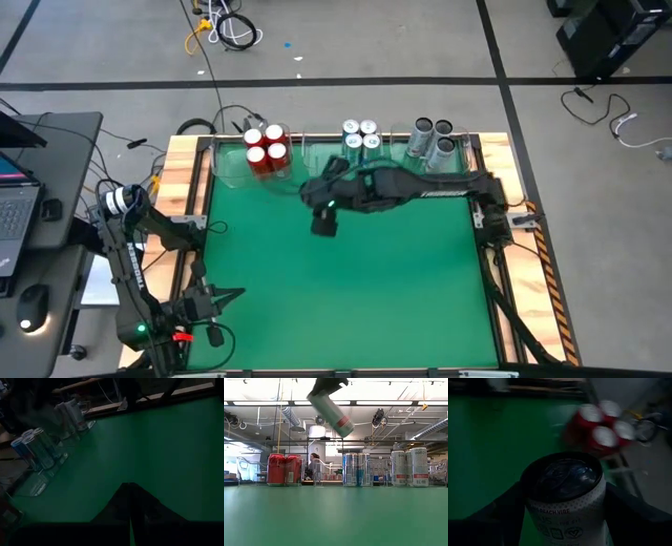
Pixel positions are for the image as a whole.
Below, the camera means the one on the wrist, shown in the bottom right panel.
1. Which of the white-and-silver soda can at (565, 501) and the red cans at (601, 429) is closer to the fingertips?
white-and-silver soda can
